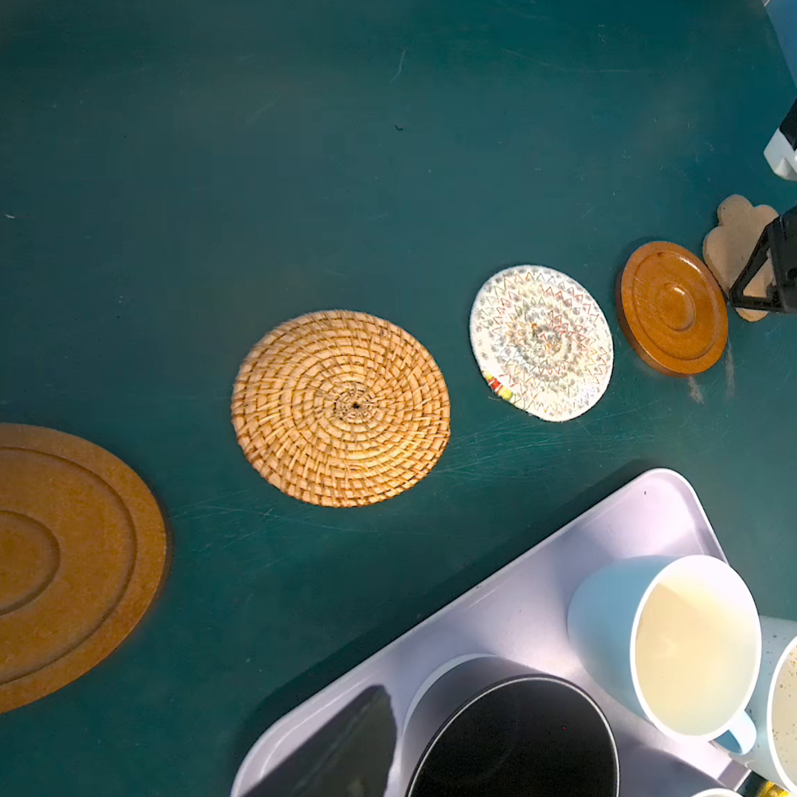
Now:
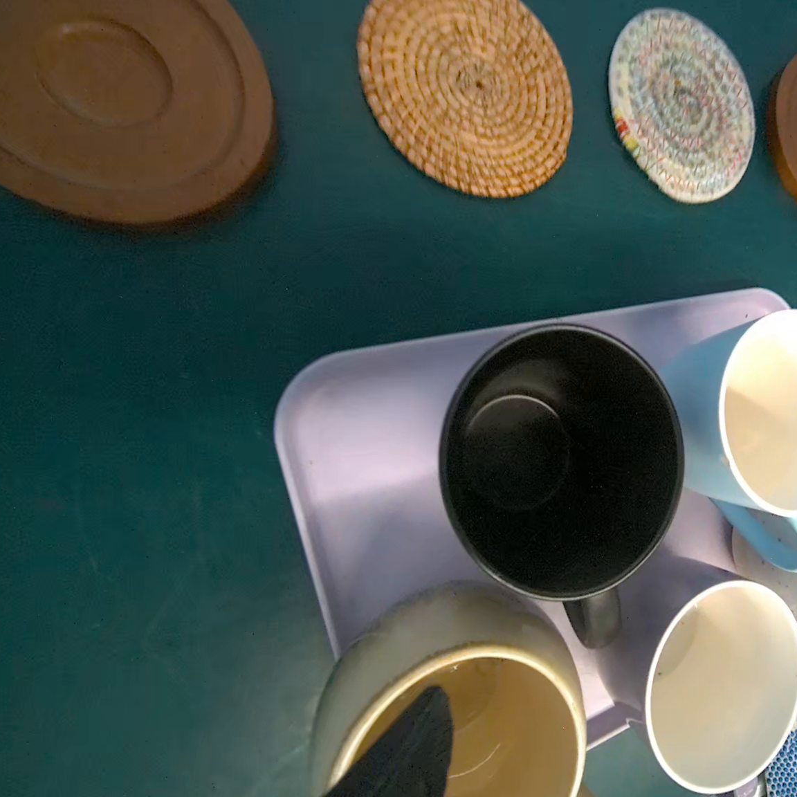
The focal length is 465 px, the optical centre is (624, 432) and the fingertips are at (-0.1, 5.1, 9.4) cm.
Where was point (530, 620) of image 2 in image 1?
out of view
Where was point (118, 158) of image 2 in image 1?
[18, 638]
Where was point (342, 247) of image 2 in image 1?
[258, 611]
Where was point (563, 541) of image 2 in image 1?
out of view
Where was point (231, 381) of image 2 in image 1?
[175, 795]
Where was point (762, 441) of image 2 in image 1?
[677, 646]
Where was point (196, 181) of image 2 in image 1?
[103, 627]
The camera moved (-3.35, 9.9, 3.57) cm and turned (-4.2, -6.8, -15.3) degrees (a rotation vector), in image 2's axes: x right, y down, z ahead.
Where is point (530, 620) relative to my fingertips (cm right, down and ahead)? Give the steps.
In image 1: out of view, so can't triangulate
Depth by eye: about 18.8 cm
Right of the camera: about -3.8 cm
Down from the camera: about 7.0 cm
Offset = (right, down, depth) - fingertips = (-3.8, 7.0, 18.8) - (-0.1, 5.1, 9.4) = (-3.7, 1.9, 9.4) cm
Between the fingers? no
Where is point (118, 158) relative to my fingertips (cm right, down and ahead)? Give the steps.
In image 1: (18, 638)
Lens distortion: small, but non-square pixels can throw off triangulation
Depth by eye: about 18.2 cm
Right of the camera: about -19.7 cm
Down from the camera: about -10.1 cm
Offset = (right, down, depth) - fingertips = (-19.7, -10.1, 18.2) - (-0.1, 5.1, 9.4) = (-19.6, -15.2, 8.8) cm
Between the fingers? no
